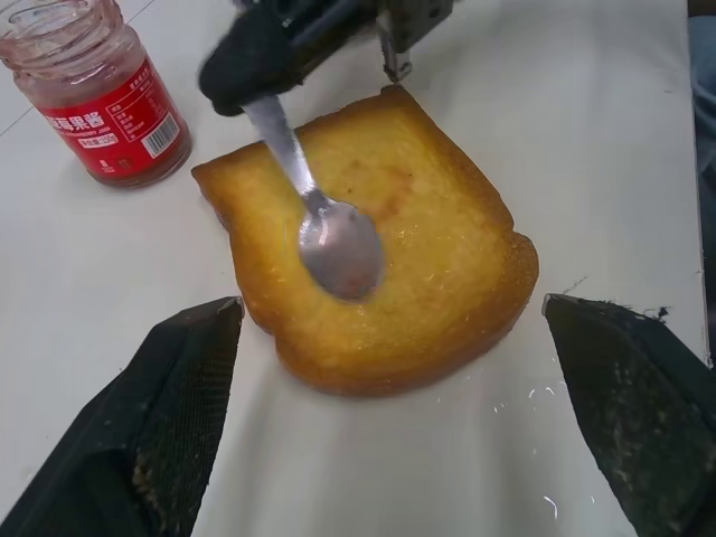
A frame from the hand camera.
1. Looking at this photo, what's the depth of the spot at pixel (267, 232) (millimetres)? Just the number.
171
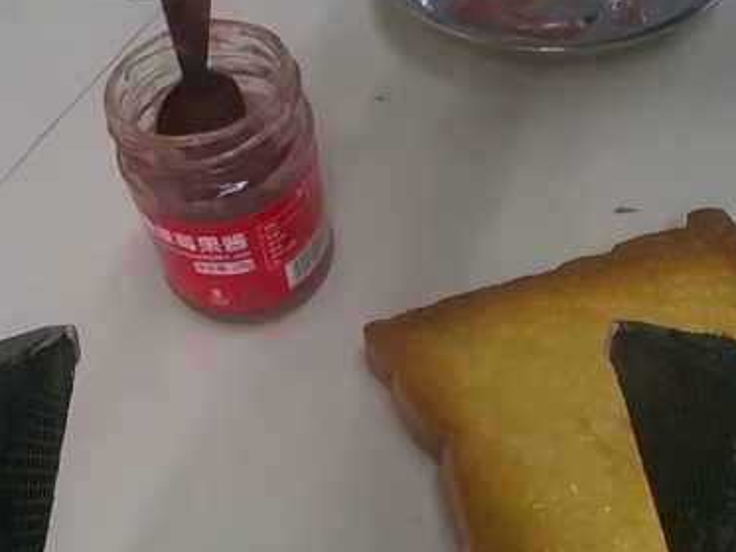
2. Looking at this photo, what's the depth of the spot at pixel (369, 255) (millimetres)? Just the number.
266
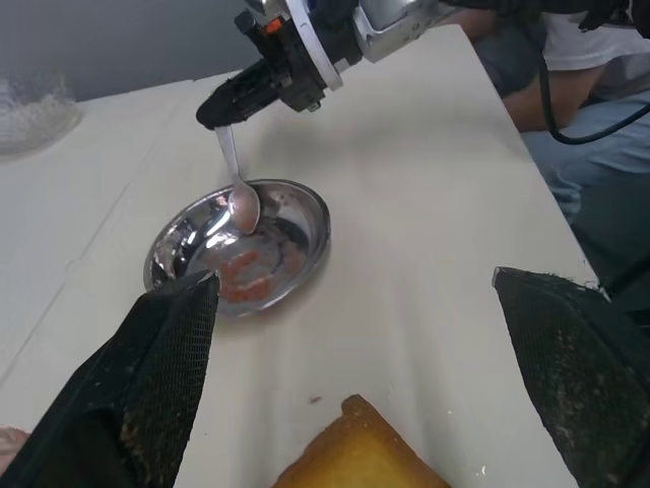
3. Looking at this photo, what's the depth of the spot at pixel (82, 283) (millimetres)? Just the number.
335
